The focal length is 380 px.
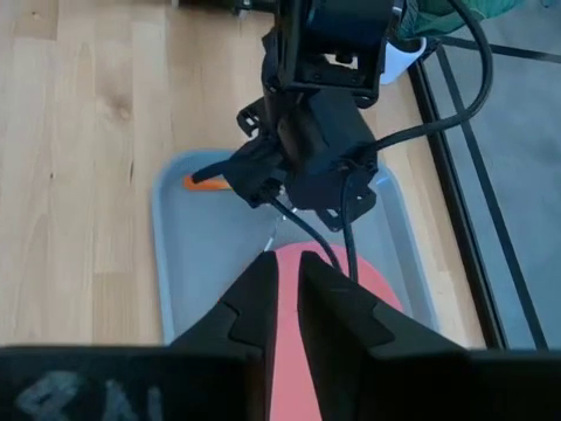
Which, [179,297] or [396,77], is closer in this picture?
[179,297]

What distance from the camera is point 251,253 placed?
1.536ft

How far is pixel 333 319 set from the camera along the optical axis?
7.5cm

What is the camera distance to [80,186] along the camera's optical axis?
41.1cm

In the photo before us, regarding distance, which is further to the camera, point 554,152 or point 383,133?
point 554,152

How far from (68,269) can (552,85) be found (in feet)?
9.75

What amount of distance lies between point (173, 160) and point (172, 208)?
59mm

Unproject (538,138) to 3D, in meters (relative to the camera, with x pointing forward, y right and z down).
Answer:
(2.279, 1.440, -0.404)

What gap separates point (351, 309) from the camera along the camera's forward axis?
2.86 inches

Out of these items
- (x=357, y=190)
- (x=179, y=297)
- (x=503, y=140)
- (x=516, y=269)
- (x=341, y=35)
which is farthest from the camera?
(x=503, y=140)

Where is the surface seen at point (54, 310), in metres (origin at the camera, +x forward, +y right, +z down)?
(0.362, -0.231, 0.102)

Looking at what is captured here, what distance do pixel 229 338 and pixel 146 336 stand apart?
375 millimetres

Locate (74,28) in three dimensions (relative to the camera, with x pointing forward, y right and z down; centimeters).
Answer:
(47.1, -27.2, -24.0)

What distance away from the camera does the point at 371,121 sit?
62.7cm

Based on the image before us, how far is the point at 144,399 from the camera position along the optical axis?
3.3 cm

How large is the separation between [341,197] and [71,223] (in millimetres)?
293

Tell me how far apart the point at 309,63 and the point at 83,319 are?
0.33 metres

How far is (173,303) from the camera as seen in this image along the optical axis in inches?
16.04

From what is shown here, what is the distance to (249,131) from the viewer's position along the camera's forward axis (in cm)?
42.7

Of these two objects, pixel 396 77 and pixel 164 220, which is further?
pixel 396 77

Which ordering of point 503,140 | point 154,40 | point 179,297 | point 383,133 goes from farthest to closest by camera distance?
point 503,140 > point 383,133 > point 154,40 > point 179,297

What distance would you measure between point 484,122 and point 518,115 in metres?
0.30

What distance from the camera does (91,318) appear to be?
374 millimetres
